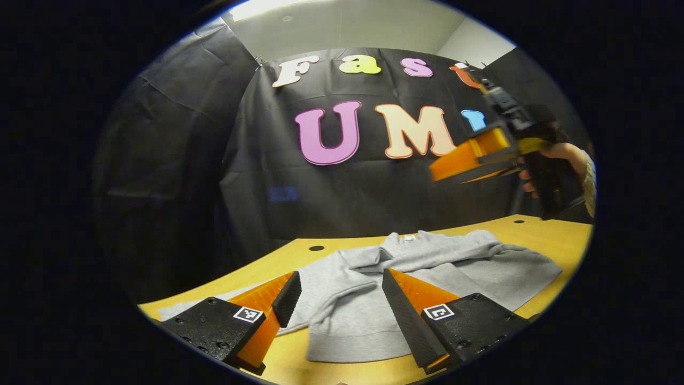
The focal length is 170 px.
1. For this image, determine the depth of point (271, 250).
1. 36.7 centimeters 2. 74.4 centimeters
2.
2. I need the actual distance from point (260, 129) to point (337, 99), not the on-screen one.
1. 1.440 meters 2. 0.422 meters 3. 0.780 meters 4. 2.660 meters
2.
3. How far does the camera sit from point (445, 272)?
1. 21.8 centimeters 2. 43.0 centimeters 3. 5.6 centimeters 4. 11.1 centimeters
1.
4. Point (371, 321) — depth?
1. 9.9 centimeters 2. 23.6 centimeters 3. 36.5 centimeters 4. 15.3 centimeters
4.
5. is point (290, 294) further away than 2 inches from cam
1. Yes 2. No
1.
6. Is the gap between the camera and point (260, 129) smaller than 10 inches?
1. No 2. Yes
1.
